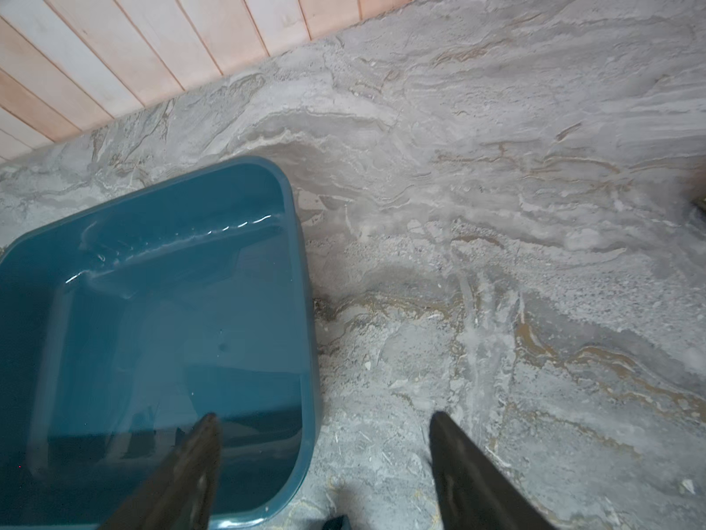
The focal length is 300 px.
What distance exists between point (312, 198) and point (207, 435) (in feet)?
0.820

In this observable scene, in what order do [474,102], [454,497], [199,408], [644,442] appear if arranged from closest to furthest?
1. [454,497]
2. [644,442]
3. [199,408]
4. [474,102]

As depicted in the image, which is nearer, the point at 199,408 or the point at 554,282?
the point at 554,282

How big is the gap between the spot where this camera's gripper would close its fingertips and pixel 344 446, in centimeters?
16.5

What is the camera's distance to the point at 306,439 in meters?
0.178

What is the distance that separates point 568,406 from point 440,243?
13.8cm

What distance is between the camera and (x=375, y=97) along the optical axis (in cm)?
32.4

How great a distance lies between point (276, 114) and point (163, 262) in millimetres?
211

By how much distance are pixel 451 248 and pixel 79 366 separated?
1.317 ft

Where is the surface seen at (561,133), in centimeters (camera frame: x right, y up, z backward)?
(17.8, 10.6, -27.0)

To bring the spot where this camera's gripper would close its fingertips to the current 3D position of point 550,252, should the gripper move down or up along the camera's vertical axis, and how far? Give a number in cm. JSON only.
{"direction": "up", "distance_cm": 5.9}

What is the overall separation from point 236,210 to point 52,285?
242 mm

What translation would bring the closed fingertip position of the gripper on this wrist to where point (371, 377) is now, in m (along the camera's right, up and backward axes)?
(0.022, -0.037, -0.152)

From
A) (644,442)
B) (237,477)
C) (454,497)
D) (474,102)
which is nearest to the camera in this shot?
(454,497)

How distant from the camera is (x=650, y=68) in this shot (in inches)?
10.69

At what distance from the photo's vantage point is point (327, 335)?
0.870 ft

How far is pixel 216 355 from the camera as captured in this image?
277mm

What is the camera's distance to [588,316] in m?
0.229

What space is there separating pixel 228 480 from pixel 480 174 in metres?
0.318

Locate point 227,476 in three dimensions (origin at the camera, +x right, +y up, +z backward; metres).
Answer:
(-0.103, -0.161, -0.236)

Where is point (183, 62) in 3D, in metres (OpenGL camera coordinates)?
(-0.231, 0.257, -0.380)

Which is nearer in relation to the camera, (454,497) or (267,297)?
(454,497)

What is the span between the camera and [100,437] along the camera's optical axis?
27.6cm

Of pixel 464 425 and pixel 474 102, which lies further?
pixel 474 102

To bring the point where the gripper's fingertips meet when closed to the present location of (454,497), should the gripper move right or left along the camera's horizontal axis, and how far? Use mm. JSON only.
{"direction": "right", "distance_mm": 35}

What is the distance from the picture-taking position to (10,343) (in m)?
0.272

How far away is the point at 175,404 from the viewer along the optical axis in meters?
0.272
